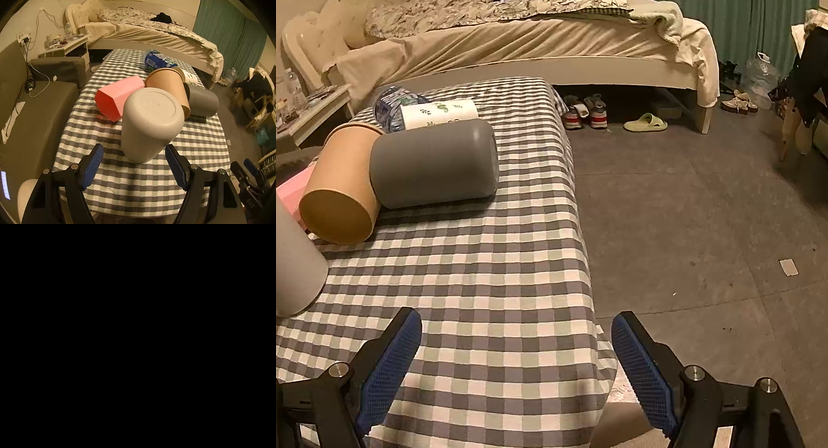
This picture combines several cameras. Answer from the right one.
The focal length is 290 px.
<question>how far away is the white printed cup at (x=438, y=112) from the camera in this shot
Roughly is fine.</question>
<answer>about 27 cm</answer>
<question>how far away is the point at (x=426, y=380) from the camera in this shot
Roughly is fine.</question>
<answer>about 14 cm</answer>
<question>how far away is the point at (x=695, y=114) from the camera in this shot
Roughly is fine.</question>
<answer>about 137 cm</answer>
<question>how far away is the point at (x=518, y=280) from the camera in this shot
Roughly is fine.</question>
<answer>about 19 cm</answer>
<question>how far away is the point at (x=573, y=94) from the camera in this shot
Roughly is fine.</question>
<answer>about 137 cm</answer>
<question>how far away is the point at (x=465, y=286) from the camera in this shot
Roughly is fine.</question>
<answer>about 18 cm</answer>
